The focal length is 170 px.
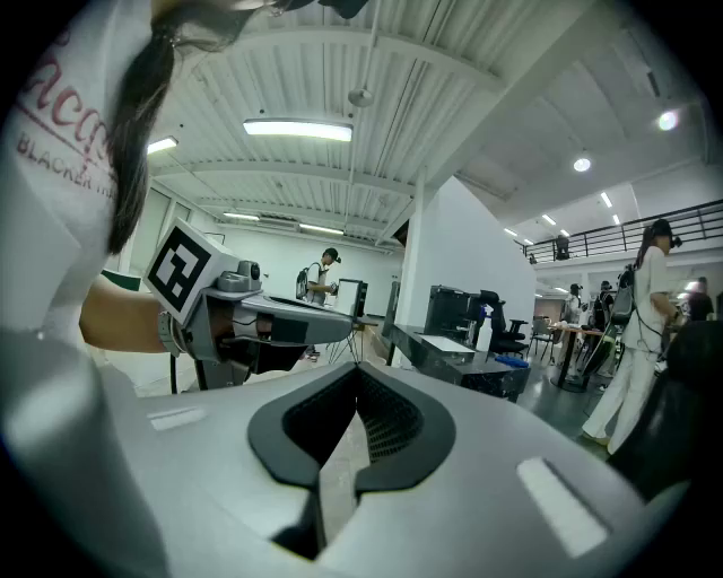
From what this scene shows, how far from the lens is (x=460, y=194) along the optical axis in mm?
2753

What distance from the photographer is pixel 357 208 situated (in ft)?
10.951

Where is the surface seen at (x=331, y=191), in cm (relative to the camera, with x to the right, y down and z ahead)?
(-55.5, -173.4, 283.8)

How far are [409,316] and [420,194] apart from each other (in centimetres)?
150.8

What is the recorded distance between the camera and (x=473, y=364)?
2.114ft

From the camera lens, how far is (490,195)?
5.258 metres

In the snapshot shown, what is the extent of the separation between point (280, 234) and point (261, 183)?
1864 millimetres

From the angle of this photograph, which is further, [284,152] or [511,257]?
[511,257]

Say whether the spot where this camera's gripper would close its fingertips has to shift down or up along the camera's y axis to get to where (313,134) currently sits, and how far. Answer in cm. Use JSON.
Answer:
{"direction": "up", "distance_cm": 149.6}

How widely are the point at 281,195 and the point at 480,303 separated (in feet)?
13.501

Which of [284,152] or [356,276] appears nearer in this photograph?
[284,152]

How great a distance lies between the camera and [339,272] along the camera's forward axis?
15.372 feet

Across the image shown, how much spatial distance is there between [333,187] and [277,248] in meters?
2.707

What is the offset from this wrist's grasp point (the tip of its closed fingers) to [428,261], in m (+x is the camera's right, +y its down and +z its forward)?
(0.772, -0.346, 1.771)

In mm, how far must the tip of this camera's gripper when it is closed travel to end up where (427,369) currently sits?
822

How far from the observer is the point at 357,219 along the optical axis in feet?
12.365

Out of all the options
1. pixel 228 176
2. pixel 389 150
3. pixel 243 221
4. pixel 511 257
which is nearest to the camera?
pixel 389 150

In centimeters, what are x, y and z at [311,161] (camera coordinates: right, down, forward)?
(-72.6, -178.4, 206.7)

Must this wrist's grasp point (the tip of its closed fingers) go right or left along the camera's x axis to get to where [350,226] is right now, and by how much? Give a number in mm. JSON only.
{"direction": "left", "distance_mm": 267}

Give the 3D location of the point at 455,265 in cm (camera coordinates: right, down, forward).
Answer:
(153.6, -34.4, 258.6)

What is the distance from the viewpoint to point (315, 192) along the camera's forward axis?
2.928 m

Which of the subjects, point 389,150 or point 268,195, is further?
point 268,195

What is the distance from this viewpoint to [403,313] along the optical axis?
197.5 centimetres

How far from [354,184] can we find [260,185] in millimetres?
2047

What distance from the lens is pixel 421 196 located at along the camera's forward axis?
6.163 ft

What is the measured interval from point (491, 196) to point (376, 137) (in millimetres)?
6470

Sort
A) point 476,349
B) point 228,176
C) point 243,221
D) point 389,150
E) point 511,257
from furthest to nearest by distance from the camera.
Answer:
point 243,221 > point 511,257 > point 228,176 > point 389,150 > point 476,349
